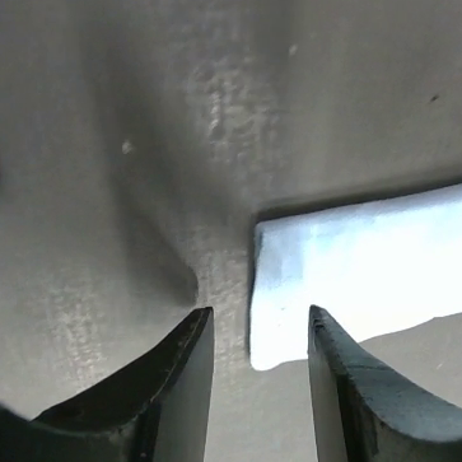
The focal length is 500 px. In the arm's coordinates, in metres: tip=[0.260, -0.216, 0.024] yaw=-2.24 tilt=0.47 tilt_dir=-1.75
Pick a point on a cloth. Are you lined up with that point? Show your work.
Cloth: pixel (392, 265)
Where the gripper would land: (243, 295)
Gap right in the image ~ 0.055 m
Gap up in the image ~ -0.004 m
Image right, in the arm's axes = (cos(yaw), sin(yaw)) = (cos(-2.24), sin(-2.24)) = (-0.620, -0.784)
Image up, in the arm's axes = (-sin(yaw), cos(yaw)) = (0.784, -0.620)
Move = gap right * image right + gap up * image up = 0.055 * (-0.620, -0.784) + (-0.004) * (0.784, -0.620) = (-0.037, -0.041) m
Goal = tip + move = (0.260, -0.216) + (-0.037, -0.041) = (0.223, -0.257) m
Distance to move = sqrt((-0.037)**2 + (-0.041)**2) = 0.055 m
Lined up (within 0.02 m)? 0.055 >= 0.02, so no
